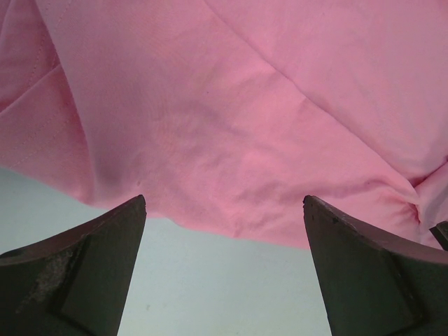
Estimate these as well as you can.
[INFO] measured depth of the pink cloth at column 225, row 110: 7.3 inches
